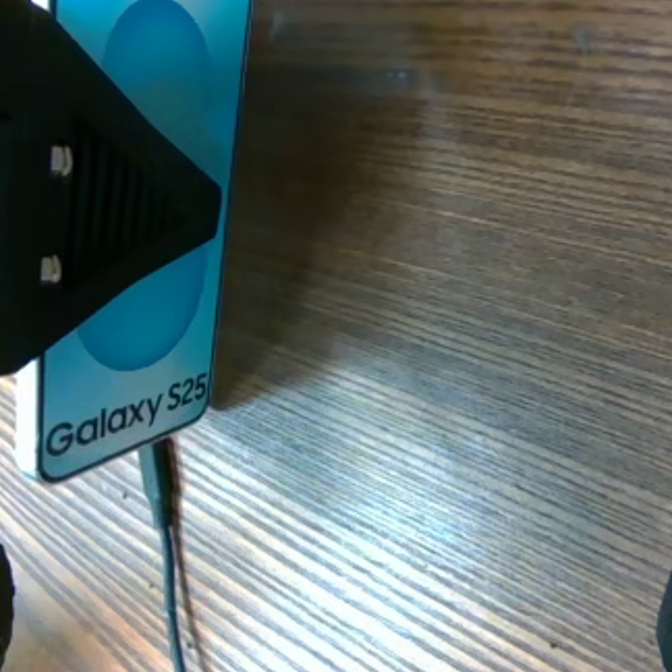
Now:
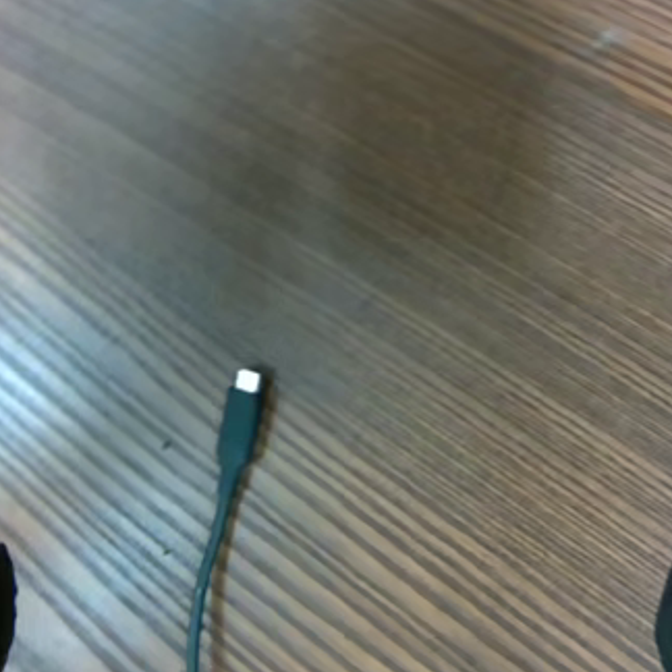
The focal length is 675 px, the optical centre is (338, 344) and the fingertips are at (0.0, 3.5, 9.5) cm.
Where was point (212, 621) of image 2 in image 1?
[192, 637]
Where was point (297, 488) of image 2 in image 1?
[208, 509]
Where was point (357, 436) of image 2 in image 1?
[229, 451]
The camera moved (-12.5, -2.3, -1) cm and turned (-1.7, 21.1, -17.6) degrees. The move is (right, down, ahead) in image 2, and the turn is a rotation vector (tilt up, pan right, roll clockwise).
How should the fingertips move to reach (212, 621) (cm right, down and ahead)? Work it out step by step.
Match in image 1: (192, 637)
Lens distortion: small
Without the rotation = (192, 637) rotated by (1.7, -21.1, 17.6) degrees = (-200, 558)
Parallax in x = -200 - 212 = -412 px
Pixels from centre = -200 - 338 = -538 px
Depth = (focal length * move right - pixels from centre * move ahead) / parallax = (675 * (-12.5) - (-538) * (-1)) / (-412) = (-8437.5 - 538) / (-412) = -8975.5 / (-412) = 21.8 cm
Right of the camera = (x - centre x) * depth / focal length = (212 - 338) * 21.8 / 675 = -4.1 cm
Down from the camera = (y - centre y) * depth / focal length = (621 - 344) * 21.8 / 675 = 8.9 cm
From the fingertips = (right, down, depth) - fingertips = (-4.1, 8.9, 21.8) - (0.0, 3.5, 9.5) = (-4.1, 5.4, 12.3) cm
If I closed now, would that point be between the fingertips? no
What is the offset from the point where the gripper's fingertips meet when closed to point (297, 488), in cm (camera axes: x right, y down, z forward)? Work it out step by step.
Match in image 1: (208, 509)
Lens distortion: small
Without the rotation = (208, 509) rotated by (1.7, -21.1, 17.6) degrees = (-130, 417)
Parallax in x = -130 - 297 = -427 px
Pixels from centre = -130 - 338 = -468 px
Depth = (focal length * move right - pixels from centre * move ahead) / parallax = (675 * (-12.5) - (-468) * (-1)) / (-427) = (-8437.5 - 468) / (-427) = -8905.5 / (-427) = 20.9 cm
Right of the camera = (x - centre x) * depth / focal length = (297 - 338) * 20.9 / 675 = -1.3 cm
Down from the camera = (y - centre y) * depth / focal length = (488 - 344) * 20.9 / 675 = 4.5 cm
From the fingertips = (right, down, depth) - fingertips = (-1.3, 4.5, 20.9) - (0.0, 3.5, 9.5) = (-1.3, 1.0, 11.4) cm
If I closed now, would that point be between the fingertips? no
